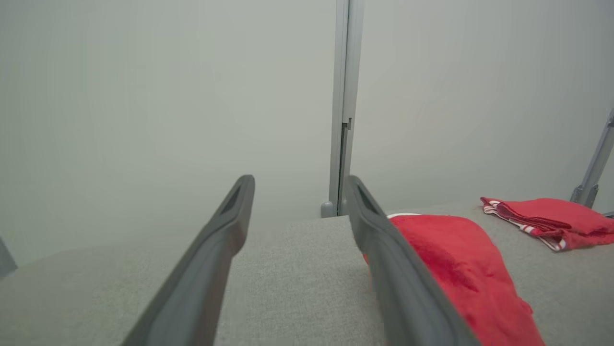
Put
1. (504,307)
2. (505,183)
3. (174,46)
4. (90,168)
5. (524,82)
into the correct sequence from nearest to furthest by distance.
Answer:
(504,307) → (174,46) → (90,168) → (524,82) → (505,183)

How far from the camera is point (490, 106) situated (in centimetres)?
71.2

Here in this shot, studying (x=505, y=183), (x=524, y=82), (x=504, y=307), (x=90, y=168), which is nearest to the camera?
(x=504, y=307)

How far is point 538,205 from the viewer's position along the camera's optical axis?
42.4 centimetres

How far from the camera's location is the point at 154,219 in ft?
2.139

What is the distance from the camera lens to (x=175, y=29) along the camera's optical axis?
0.507 meters

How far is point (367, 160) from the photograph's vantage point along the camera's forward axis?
711mm

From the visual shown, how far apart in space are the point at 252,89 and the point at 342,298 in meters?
0.496

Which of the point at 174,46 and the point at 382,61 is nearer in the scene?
the point at 174,46

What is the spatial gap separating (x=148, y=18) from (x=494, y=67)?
91.4 centimetres

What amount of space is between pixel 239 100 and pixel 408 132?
0.491 m

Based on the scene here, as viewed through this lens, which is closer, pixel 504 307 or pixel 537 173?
pixel 504 307

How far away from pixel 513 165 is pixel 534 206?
0.504m

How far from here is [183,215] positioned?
0.663 m

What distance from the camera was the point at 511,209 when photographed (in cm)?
41.3

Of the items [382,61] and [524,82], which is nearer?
[382,61]

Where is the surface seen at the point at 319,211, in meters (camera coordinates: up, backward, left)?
(-0.139, -0.740, -0.041)

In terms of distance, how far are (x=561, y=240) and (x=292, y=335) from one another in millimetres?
413

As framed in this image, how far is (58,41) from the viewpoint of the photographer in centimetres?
47.0

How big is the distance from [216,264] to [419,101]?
0.728 m

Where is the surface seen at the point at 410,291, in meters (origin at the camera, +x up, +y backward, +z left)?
(-0.030, -0.057, -0.025)

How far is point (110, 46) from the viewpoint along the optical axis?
1.620 feet

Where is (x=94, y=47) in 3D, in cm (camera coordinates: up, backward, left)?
(26.3, -48.8, 46.5)
